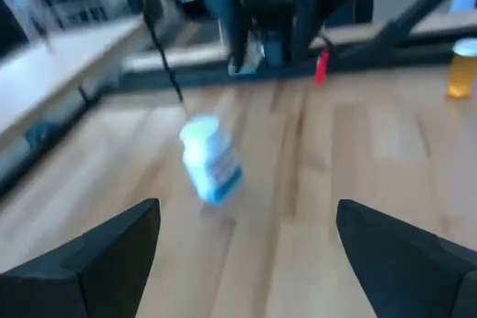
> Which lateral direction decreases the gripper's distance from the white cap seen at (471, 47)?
Right
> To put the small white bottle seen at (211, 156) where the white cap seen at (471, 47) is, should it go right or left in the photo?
Right
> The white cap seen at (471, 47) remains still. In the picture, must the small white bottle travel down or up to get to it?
Up
